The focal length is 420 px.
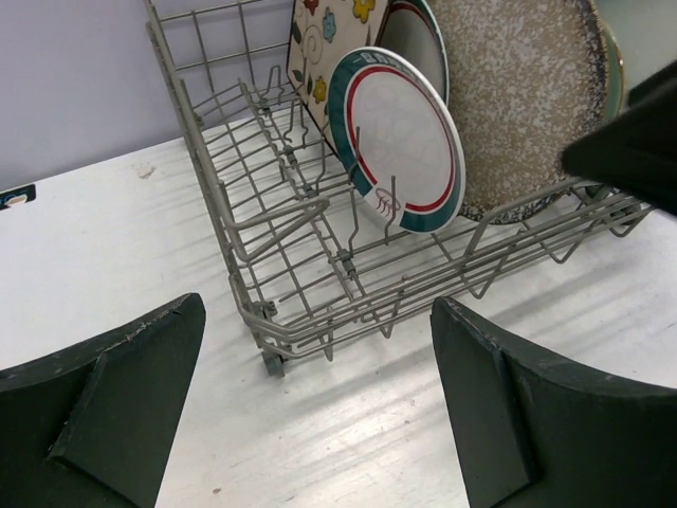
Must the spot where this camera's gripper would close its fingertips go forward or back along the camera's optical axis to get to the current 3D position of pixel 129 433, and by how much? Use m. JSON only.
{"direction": "back", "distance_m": 0.053}

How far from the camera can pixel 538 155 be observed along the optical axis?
0.383 metres

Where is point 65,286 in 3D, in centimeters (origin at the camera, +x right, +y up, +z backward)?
(-31.9, -3.4, -49.5)

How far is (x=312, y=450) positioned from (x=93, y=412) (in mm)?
344

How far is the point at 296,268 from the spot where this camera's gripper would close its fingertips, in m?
0.349

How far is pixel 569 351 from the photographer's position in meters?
0.437

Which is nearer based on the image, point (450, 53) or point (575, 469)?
point (575, 469)

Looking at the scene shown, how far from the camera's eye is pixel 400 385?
422mm

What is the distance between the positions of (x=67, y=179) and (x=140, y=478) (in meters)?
0.615

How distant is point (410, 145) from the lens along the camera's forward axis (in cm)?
40.9

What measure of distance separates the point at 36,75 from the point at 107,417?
0.574 meters

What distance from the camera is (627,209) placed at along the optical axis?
1.634 feet

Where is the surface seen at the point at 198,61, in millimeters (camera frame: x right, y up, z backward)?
(-184, 272, -573)

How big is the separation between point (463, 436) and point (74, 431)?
0.093 m

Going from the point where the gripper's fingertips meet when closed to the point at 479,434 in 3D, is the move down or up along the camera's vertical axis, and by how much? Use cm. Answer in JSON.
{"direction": "down", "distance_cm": 2.6}

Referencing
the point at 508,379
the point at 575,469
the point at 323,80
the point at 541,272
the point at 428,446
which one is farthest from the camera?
the point at 323,80

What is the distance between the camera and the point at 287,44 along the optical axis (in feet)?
1.998

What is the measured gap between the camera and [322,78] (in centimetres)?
54.5

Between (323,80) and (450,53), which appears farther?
(323,80)

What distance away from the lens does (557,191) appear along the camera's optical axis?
0.348 meters

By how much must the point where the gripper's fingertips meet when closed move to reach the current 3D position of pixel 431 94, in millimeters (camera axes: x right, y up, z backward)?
(88, 152, -193)

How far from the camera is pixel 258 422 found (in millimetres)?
405

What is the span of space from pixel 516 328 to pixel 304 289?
0.240 metres

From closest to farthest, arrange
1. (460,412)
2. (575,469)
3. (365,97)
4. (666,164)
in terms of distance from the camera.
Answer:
(575,469)
(460,412)
(666,164)
(365,97)

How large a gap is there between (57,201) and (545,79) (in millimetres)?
607

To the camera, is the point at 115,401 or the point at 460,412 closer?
the point at 115,401

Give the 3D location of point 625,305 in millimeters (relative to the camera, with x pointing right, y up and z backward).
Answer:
(334, -54, -465)
